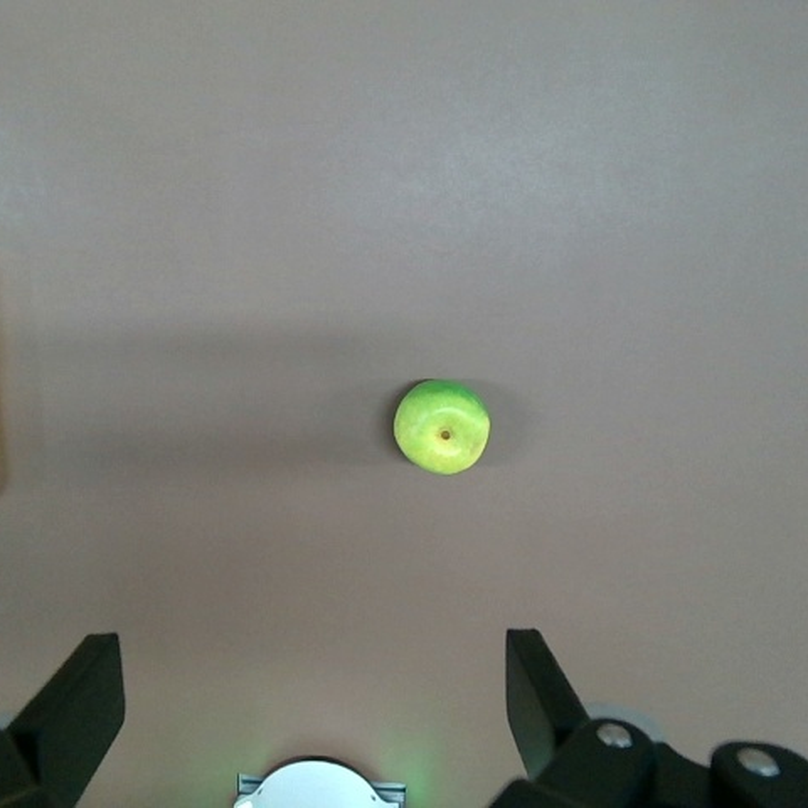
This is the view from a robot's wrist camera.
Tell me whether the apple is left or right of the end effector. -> Right.
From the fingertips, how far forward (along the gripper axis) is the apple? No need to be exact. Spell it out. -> Fifteen inches.
